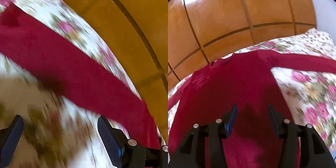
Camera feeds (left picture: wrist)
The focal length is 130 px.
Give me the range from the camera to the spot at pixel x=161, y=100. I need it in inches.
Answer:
23.2 in.
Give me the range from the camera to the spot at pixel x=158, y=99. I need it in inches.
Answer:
23.4 in.
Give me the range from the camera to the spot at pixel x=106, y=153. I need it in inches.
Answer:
8.0 in.
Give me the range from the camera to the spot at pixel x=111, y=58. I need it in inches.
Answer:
17.1 in.
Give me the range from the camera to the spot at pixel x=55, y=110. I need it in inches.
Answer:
6.3 in.
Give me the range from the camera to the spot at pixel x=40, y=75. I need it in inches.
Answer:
6.4 in.
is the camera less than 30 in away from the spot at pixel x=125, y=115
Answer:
Yes.
